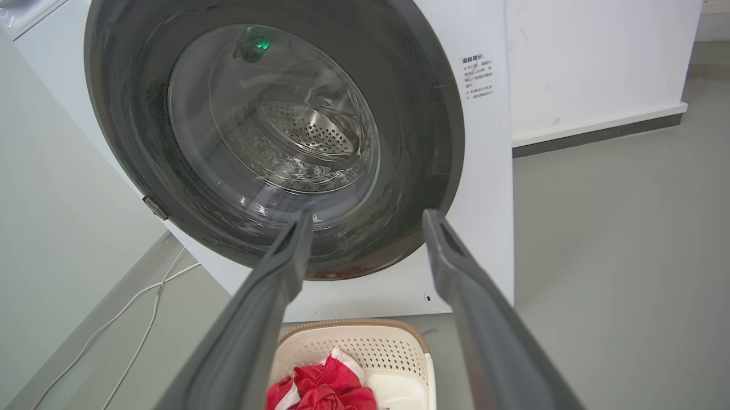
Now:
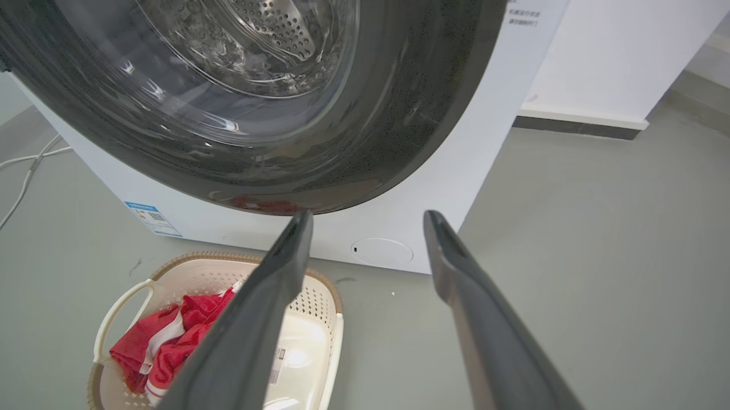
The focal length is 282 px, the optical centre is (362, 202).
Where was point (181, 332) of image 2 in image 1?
[298, 399]
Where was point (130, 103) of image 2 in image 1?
[243, 221]
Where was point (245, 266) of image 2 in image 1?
[337, 330]
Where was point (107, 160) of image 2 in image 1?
[226, 267]
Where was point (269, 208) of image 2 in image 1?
[345, 274]
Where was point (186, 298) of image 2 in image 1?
[296, 369]
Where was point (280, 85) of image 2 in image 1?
[336, 180]
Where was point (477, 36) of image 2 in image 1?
[450, 116]
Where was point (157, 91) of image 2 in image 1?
[262, 209]
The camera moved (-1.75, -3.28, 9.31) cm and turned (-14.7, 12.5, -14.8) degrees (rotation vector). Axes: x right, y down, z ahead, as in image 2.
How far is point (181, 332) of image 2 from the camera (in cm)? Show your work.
Match in image 1: (298, 399)
Lens distortion: small
Corrected for the turn = (298, 399) rotated by (14.7, -12.5, 14.8) degrees = (203, 290)
Parallax in y = 290 - 332 = -42 px
Pixels from centre = 290 - 202 = 88 px
Depth = (focal length * move down - pixels from centre * move ahead) / parallax = (282 * (-3.28) - 88 * 9.31) / (-42) = (-924.96 - 819.28) / (-42) = -1744.24 / (-42) = 41.5 cm
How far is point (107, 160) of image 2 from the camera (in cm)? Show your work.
Match in image 1: (226, 267)
Lens distortion: too large to triangulate
Depth ≈ 43.3 cm
